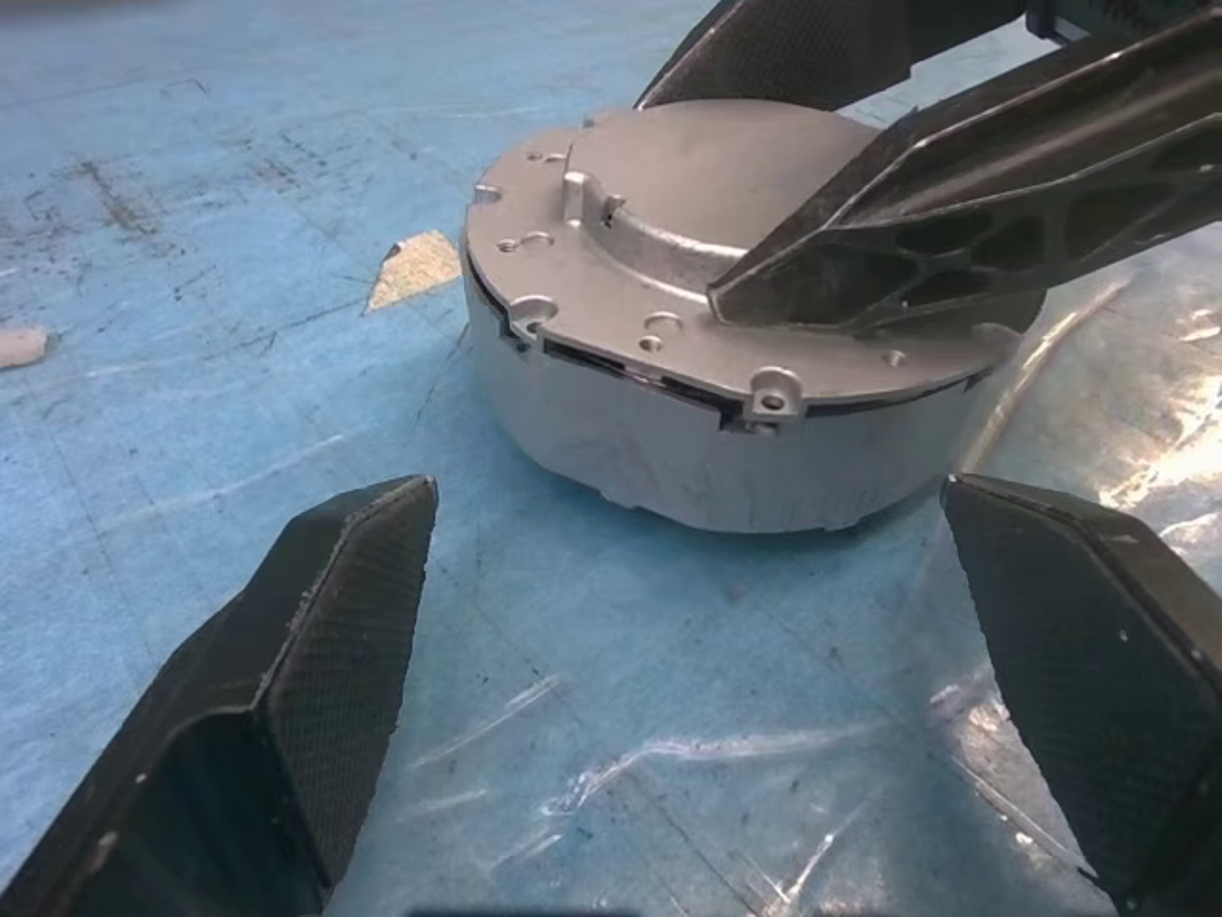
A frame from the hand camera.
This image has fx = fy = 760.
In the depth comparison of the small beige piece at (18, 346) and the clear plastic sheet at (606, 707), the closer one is the clear plastic sheet.
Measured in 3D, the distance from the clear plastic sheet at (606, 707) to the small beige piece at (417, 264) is 12.3 cm.
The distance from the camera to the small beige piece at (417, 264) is 18.2 cm.
